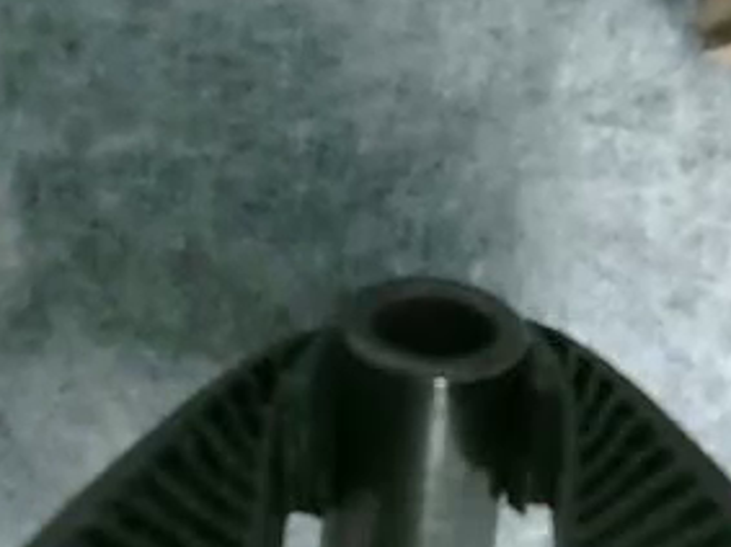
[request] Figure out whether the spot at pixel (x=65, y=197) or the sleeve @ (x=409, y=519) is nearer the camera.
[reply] Closer: the sleeve @ (x=409, y=519)
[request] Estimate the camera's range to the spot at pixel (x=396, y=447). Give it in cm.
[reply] 10.7 cm or so.
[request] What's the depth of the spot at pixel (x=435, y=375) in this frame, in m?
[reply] Approximately 0.104 m.
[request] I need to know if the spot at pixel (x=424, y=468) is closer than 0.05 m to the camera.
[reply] no
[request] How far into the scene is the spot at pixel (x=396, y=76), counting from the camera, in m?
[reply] 0.128 m from the camera.
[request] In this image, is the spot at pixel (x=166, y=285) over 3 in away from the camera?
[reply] yes
